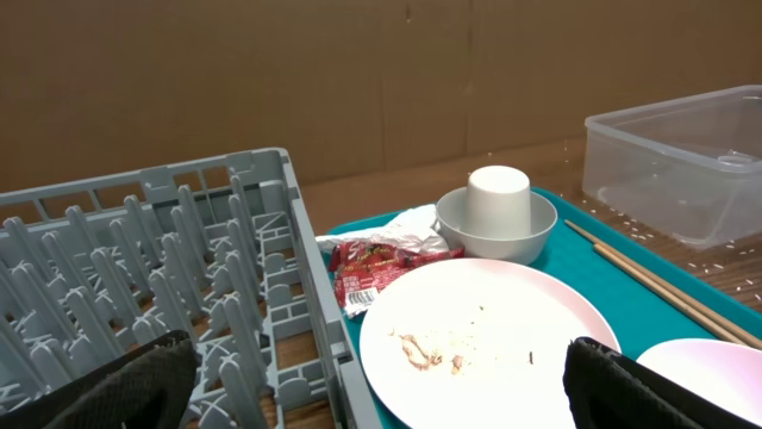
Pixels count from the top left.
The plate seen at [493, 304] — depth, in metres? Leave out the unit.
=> 0.330
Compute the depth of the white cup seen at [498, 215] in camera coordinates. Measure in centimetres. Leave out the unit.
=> 36.2
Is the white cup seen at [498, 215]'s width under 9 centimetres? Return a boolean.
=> true
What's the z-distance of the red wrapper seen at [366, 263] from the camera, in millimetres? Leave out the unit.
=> 356
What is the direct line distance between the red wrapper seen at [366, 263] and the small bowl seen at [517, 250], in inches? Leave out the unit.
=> 5.5
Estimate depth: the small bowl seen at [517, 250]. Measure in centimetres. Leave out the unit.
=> 35.4
